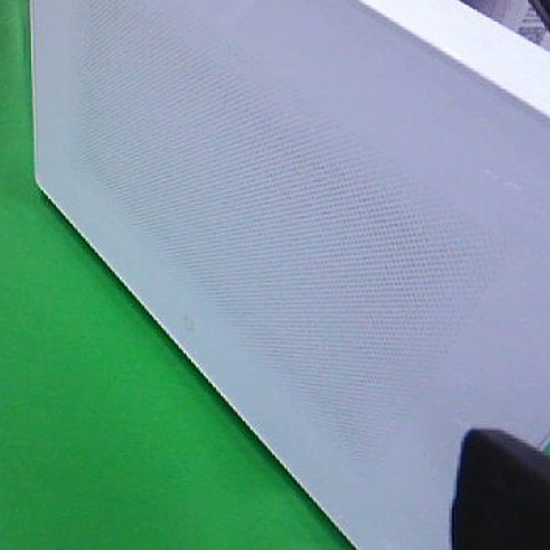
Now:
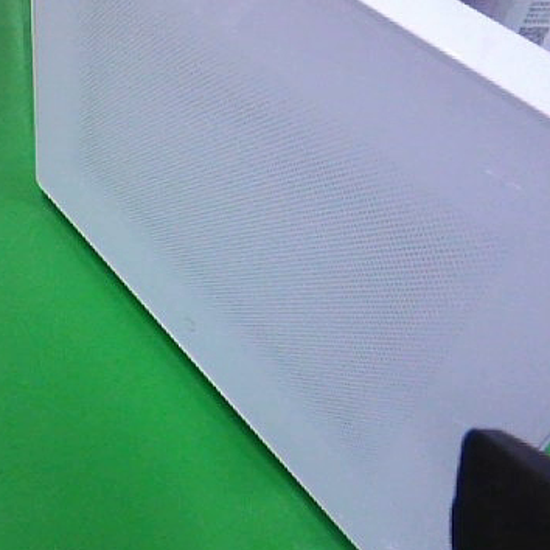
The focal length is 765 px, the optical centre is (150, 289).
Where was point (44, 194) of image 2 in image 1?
[43, 194]
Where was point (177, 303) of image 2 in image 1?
[176, 303]
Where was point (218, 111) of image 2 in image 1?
[217, 110]
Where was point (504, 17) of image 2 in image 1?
[503, 17]
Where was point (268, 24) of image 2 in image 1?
[267, 23]
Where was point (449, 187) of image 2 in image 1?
[449, 187]
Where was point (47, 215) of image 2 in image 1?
[46, 214]
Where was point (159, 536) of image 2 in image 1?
[158, 536]
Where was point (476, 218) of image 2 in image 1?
[475, 218]
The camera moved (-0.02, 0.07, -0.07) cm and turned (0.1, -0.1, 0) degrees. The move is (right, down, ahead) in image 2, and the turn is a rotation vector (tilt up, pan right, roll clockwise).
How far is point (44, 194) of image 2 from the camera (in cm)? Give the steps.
Same point in image 1: (43, 194)
Lens distortion: small
With the camera's turn undone = (43, 194) rotated by (-0.1, 0.1, 0) degrees = (44, 195)
Parallax in y = 195 − 194 = 1 px, too small to triangulate
Depth ≈ 55.2 cm
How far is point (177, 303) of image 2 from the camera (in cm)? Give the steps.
Same point in image 1: (176, 303)
Lens distortion: small
With the camera's turn undone = (176, 303) rotated by (-0.1, 0.1, 0) degrees = (177, 304)
Parallax in y = 304 − 303 = 1 px, too small to triangulate
Depth ≈ 43.4 cm
